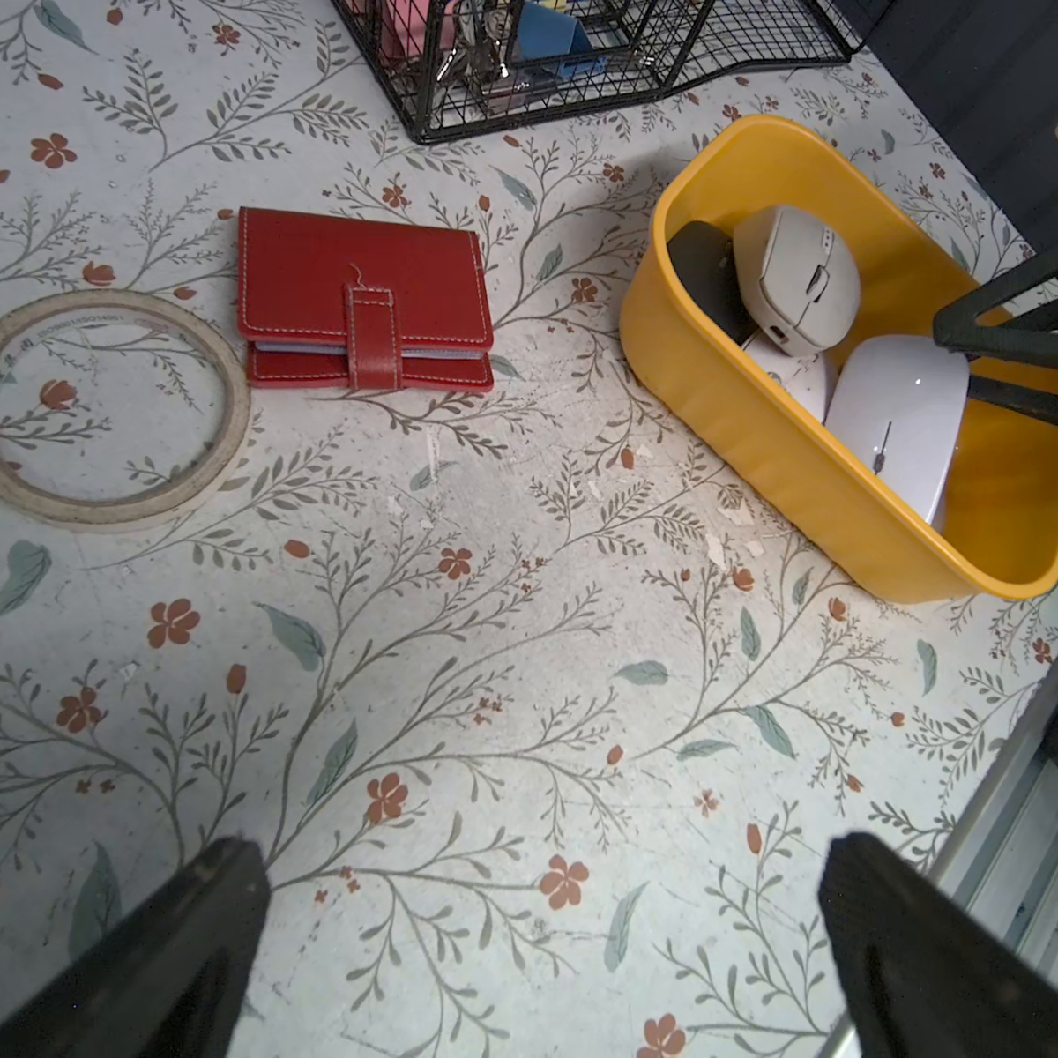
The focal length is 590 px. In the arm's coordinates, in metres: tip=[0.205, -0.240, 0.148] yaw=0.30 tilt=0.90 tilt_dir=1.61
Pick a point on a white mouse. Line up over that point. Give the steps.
White mouse: at (798, 277)
Going straight down, the gripper lands at: (424, 823)
Offset right in the image ≈ 0.152 m
Offset up in the image ≈ 0.219 m
Image right, in the arm's axes = (cos(yaw), sin(yaw)) = (cos(0.30), sin(0.30)) = (0.955, 0.296)
Image up, in the arm's axes = (-sin(yaw), cos(yaw)) = (-0.296, 0.955)
Move = offset right * image right + offset up * image up = 0.152 * (0.955, 0.296) + 0.219 * (-0.296, 0.955) = (0.080, 0.254) m
Target = tip + move = (0.205, -0.240) + (0.080, 0.254) = (0.285, 0.014) m
Length of the move = sqrt(0.080^2 + 0.254^2) = 0.266 m
Lined up before the move (within 0.02 m)? 0.266 >= 0.02, so no
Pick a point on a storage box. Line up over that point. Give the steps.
Storage box: at (998, 548)
Going straight down, the gripper lands at: (424, 823)
Offset right in the image ≈ 0.272 m
Offset up in the image ≈ 0.113 m
Image right, in the arm's axes = (cos(yaw), sin(yaw)) = (cos(0.30), sin(0.30)) = (0.955, 0.296)
Image up, in the arm's axes = (-sin(yaw), cos(yaw)) = (-0.296, 0.955)
Move = offset right * image right + offset up * image up = 0.272 * (0.955, 0.296) + 0.113 * (-0.296, 0.955) = (0.226, 0.188) m
Target = tip + move = (0.205, -0.240) + (0.226, 0.188) = (0.431, -0.052) m
Length of the move = sqrt(0.226^2 + 0.188^2) = 0.294 m
Lined up before the move (within 0.02 m)? 0.294 >= 0.02, so no
